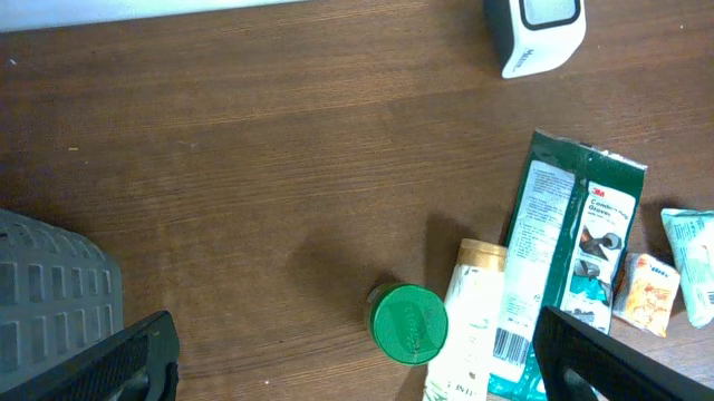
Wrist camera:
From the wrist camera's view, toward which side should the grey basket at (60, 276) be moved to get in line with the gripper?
right
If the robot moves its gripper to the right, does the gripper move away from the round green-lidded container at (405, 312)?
no
